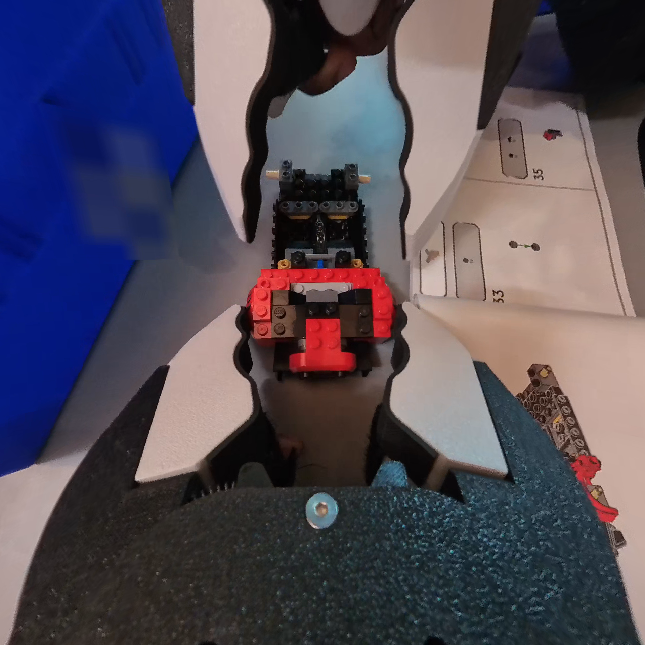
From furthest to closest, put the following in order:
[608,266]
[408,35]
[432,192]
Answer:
[608,266] → [432,192] → [408,35]

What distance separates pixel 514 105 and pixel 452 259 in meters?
0.146

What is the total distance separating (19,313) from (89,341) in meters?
0.041

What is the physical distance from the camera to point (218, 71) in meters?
0.091

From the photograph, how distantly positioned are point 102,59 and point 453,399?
0.568 feet

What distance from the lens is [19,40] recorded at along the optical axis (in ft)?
0.254

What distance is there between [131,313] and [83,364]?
0.110 feet

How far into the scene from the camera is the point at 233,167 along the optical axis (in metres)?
0.109

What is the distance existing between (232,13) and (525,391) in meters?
0.181

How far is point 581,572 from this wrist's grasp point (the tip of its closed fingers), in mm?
119

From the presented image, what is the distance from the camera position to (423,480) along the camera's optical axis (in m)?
0.068

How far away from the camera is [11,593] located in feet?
0.369

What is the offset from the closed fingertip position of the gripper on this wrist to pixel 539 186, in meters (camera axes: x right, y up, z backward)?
(0.145, 0.082, -0.036)

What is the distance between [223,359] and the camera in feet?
0.299

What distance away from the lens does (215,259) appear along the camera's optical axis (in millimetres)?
161

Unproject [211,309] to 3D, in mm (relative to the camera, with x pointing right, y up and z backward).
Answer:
(-63, 7, -152)

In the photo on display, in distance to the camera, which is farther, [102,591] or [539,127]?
[539,127]

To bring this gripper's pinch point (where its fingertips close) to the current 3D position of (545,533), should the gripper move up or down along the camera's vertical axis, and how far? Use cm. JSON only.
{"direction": "down", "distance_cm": 4.7}

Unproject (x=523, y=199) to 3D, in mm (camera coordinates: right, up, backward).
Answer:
(131, 80, -176)

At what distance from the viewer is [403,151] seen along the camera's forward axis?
0.105 m

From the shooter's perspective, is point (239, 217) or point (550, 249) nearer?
point (239, 217)

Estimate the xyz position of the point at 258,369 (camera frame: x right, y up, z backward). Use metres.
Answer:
(-0.034, -0.025, -0.143)

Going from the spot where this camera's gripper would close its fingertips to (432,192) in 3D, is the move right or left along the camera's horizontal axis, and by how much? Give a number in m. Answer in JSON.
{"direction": "right", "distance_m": 0.042}

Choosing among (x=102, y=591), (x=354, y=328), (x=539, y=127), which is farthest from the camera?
(x=539, y=127)

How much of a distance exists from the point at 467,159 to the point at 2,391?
0.190 m

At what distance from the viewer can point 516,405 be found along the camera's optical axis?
0.240ft

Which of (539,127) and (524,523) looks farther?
(539,127)
